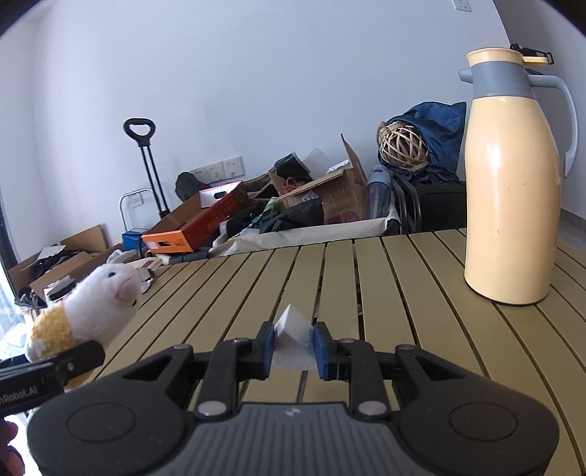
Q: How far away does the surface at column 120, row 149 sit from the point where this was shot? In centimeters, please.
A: 115.8 centimeters
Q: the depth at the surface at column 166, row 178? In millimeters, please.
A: 1195 millimeters
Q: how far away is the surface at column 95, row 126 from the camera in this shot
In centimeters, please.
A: 110.8 centimeters
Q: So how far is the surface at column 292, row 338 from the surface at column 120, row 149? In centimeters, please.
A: 153.8 centimeters
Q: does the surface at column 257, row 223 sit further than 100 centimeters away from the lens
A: no
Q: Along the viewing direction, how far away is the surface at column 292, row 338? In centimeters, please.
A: 12.7 centimeters
